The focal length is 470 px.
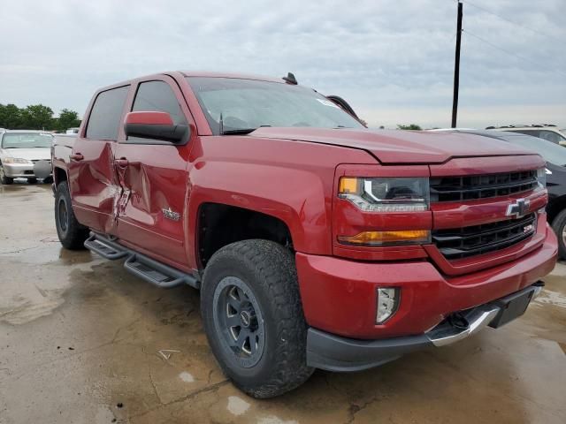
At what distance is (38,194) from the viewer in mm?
11344

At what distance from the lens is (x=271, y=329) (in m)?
2.28

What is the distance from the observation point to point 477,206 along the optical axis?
2184 millimetres

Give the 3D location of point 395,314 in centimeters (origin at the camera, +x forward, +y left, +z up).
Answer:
(201, -48, -44)

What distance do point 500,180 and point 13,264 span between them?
500cm

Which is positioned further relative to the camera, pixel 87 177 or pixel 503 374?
pixel 87 177

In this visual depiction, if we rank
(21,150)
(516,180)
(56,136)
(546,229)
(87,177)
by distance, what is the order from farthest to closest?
(21,150), (56,136), (87,177), (546,229), (516,180)

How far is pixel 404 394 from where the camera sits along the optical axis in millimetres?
2650

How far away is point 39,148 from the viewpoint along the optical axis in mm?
13953

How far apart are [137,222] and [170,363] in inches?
44.2

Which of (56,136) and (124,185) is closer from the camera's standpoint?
(124,185)

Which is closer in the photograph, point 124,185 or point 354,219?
point 354,219

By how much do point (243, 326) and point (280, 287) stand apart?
1.46 feet

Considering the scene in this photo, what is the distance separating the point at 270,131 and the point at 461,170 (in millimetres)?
1113

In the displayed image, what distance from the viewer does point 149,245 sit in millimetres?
3504

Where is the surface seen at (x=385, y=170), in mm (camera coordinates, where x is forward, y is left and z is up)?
(2018, -439, 181)

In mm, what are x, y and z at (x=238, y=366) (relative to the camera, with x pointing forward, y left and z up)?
(2582, 246, -850)

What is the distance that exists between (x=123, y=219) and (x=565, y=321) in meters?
3.63

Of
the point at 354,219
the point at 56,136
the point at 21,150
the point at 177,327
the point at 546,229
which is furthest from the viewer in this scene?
the point at 21,150

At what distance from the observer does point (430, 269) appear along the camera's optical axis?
203cm

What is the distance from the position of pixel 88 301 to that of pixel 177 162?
1.79 metres

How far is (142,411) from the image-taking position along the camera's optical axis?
2461mm

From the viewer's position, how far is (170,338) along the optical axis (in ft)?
10.9
